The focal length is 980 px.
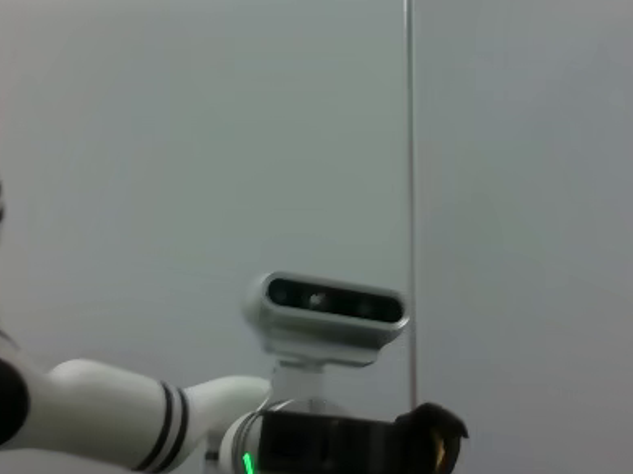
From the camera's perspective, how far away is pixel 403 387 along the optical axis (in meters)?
0.788

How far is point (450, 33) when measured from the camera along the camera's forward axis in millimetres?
860

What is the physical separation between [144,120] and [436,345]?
30.1cm

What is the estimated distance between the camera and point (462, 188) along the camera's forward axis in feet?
2.720

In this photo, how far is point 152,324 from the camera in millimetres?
772

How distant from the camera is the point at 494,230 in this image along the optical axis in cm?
82.3

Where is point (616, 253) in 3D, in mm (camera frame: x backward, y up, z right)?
(-825, -14, 254)

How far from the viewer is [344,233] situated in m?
0.809

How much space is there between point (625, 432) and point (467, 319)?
0.503ft

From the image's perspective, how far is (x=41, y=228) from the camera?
2.552 ft

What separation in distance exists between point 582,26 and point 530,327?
0.282 metres

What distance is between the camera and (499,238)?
82.1 centimetres

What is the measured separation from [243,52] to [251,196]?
127mm

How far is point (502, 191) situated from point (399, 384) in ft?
0.616

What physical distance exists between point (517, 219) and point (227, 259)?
0.810 feet

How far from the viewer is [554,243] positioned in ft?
2.702

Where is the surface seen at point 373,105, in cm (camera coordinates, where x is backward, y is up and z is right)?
(-83.6, 11.3, 4.9)

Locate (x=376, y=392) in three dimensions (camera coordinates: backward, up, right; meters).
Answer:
(-0.785, -0.124, 0.048)
